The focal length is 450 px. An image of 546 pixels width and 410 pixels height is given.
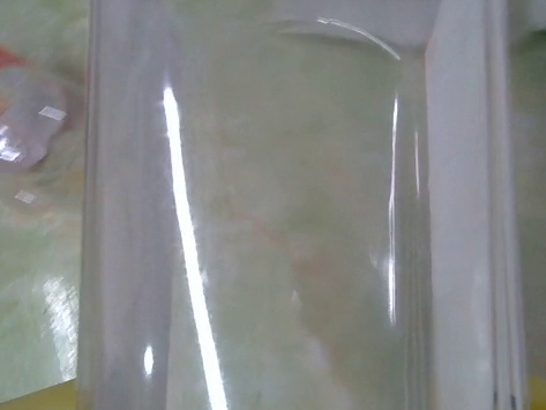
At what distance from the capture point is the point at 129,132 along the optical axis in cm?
24.6

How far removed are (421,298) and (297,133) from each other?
0.335 ft

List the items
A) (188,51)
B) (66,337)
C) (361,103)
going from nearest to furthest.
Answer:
(66,337)
(361,103)
(188,51)

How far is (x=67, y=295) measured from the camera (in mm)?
218

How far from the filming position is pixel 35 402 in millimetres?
71

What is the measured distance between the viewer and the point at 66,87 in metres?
0.204

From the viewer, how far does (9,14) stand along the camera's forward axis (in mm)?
283

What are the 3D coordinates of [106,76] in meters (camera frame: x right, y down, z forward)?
(-0.096, -0.074, 0.260)

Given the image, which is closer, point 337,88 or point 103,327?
point 103,327

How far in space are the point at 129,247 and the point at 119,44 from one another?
0.413 feet

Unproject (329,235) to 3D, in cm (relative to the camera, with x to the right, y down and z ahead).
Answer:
(2.7, 1.4, 21.5)

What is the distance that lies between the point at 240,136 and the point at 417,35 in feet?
0.375

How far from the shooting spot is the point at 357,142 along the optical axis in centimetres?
23.0

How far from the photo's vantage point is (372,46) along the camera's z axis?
0.248 meters

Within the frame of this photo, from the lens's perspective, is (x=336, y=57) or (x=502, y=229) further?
(x=336, y=57)

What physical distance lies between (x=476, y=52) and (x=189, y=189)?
0.555 ft

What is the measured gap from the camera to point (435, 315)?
0.654 ft

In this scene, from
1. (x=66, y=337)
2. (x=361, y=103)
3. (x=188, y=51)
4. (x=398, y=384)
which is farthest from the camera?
(x=188, y=51)

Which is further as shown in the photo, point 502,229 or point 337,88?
point 337,88

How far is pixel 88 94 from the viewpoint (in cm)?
25.2

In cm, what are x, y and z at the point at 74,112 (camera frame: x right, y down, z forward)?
(-8.9, -4.1, 20.1)

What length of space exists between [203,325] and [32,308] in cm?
8.5

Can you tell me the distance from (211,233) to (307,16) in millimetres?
138
